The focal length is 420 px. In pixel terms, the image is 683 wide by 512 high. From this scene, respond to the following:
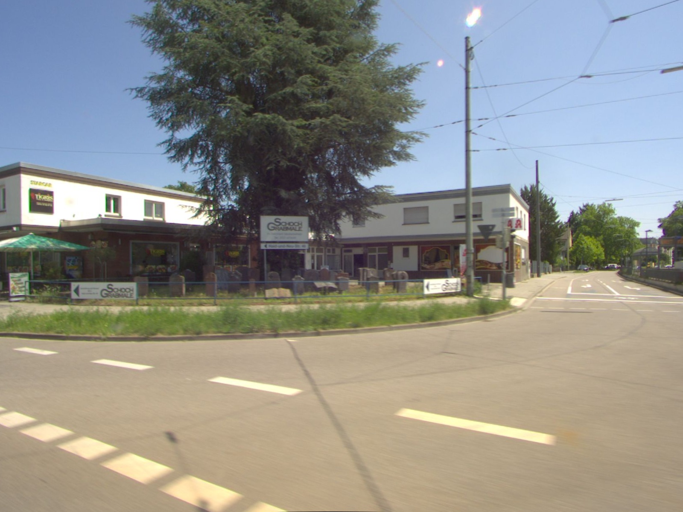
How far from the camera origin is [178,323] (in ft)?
33.3

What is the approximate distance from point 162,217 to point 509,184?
2554 centimetres

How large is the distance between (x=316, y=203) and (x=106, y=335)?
12.7 meters

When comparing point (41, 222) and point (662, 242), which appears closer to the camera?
point (41, 222)

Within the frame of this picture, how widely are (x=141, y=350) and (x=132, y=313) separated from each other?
361 cm

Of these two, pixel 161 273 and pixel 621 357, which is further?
pixel 161 273

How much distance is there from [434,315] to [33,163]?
77.7ft

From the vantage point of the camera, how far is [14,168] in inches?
909

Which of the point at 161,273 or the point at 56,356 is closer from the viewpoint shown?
the point at 56,356

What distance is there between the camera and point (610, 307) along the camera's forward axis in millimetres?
16683

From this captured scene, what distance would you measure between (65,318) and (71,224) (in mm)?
16168

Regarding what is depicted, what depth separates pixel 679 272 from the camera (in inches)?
1128

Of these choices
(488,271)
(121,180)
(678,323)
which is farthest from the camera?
(488,271)

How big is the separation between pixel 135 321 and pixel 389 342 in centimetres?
623

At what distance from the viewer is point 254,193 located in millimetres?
22953

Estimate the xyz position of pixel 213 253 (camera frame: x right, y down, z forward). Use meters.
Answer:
(-9.01, -0.18, 29.24)

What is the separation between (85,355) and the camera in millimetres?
7728

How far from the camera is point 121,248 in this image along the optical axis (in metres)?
24.6

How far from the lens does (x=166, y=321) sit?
1058 centimetres

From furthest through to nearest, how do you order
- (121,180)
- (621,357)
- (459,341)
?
(121,180) → (459,341) → (621,357)

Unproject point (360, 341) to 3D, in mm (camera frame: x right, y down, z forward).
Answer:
(416, 1855, 9370)

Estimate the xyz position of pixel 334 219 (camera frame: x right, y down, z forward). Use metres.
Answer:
(-0.39, -2.07, 24.45)

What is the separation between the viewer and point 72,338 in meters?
9.74
